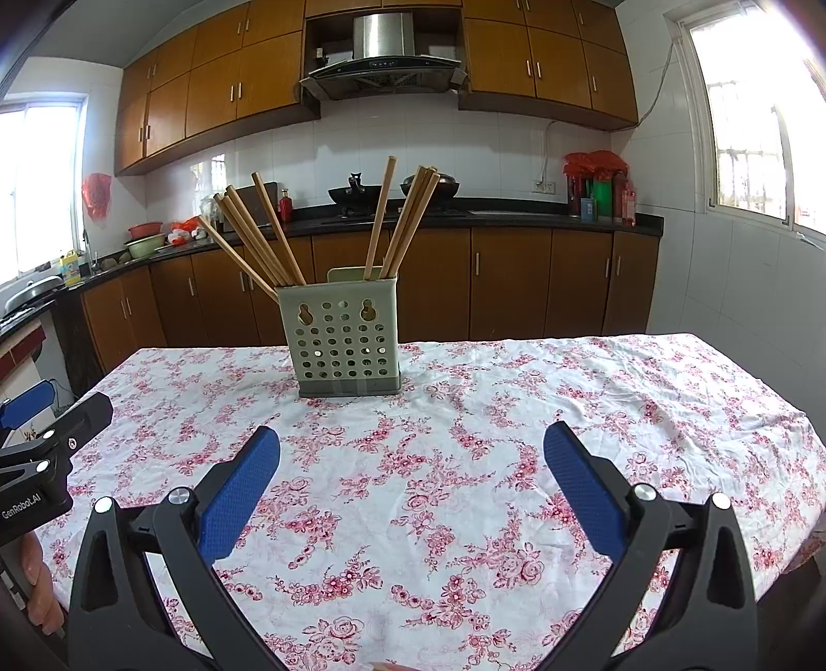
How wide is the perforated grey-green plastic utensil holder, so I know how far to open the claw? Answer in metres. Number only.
0.127
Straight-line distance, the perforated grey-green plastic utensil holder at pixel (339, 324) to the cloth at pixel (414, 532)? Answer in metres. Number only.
0.223
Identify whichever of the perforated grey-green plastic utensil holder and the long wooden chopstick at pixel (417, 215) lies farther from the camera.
perforated grey-green plastic utensil holder
